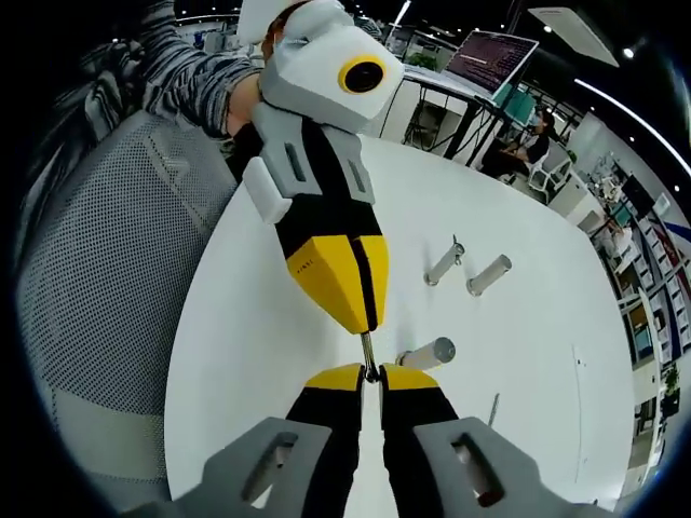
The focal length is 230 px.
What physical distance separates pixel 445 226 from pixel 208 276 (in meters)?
0.315

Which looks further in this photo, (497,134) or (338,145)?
(497,134)

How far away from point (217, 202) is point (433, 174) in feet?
1.235

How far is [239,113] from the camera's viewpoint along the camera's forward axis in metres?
0.119

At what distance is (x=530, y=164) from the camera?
1.559 metres

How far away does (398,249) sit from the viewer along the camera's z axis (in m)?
0.272

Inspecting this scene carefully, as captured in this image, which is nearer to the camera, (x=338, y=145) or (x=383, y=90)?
(x=383, y=90)

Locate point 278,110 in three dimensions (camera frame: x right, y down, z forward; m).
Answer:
(-0.045, -0.084, 0.099)

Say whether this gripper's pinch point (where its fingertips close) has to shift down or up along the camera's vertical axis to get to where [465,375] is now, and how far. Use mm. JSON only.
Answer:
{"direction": "down", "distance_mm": 54}

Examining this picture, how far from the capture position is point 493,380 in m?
0.201

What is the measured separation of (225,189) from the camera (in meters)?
0.259

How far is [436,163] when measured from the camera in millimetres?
437

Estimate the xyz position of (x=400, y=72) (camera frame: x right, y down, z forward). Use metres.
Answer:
(0.024, -0.114, 0.099)

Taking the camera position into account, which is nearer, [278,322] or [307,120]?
[307,120]

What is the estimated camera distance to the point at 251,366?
0.534 feet

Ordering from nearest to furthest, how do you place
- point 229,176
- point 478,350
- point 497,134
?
1. point 478,350
2. point 229,176
3. point 497,134

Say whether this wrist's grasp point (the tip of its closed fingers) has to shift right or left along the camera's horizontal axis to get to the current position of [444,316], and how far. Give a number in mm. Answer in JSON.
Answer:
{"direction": "right", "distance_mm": 89}

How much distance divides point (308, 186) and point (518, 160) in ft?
7.602

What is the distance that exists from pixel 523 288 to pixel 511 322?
79 millimetres

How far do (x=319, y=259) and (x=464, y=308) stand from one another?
217 millimetres

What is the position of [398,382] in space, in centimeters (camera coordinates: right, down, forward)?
(1.7, 5.0, 8.7)

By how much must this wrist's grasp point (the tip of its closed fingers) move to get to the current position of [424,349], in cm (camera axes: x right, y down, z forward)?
(4.5, 0.3, 3.5)

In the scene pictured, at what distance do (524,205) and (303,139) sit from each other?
1.926 feet

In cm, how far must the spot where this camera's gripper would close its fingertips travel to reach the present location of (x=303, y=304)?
10.1

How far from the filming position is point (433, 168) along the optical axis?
0.418 m

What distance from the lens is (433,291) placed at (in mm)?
250

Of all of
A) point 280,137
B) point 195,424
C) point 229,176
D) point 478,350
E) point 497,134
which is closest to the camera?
point 280,137
